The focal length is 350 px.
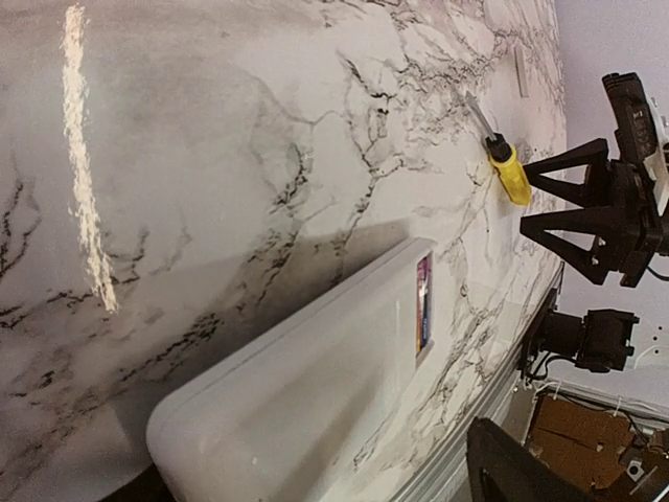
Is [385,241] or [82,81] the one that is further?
[385,241]

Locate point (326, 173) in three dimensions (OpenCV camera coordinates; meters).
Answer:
(-0.005, -0.028, 0.115)

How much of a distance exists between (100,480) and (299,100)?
126 mm

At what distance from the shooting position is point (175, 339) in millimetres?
84

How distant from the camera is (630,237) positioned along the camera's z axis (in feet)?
0.583

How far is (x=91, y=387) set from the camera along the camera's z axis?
0.220 ft

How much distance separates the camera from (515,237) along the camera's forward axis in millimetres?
297

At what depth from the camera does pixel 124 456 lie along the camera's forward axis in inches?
2.91

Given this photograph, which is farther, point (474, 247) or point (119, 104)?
point (474, 247)

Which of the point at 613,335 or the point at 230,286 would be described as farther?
the point at 613,335

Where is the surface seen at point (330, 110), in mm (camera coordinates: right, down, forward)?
(-3, -49, 111)

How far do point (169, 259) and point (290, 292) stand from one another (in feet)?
0.136

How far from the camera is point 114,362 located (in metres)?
0.072

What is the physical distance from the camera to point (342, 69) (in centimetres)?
11.1

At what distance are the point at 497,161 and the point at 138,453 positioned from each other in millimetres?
241

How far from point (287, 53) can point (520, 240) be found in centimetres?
29.1

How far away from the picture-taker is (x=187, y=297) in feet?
0.279

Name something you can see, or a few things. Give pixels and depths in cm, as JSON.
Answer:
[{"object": "screwdriver", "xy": [509, 174], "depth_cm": 22.9}, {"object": "white box", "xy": [315, 388], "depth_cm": 8.1}, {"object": "batteries", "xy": [423, 301], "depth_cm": 14.1}]
